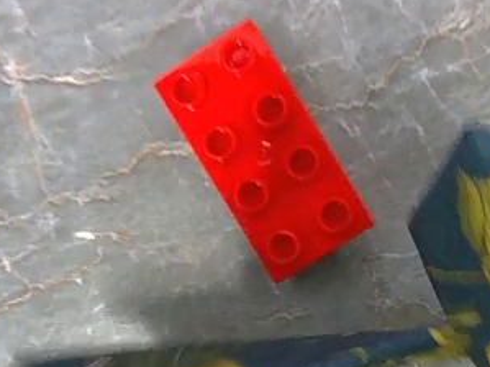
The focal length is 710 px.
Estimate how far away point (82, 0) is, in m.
0.206
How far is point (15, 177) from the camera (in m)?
0.215
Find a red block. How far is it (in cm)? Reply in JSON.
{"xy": [240, 110], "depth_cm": 18.7}
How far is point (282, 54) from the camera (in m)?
0.203
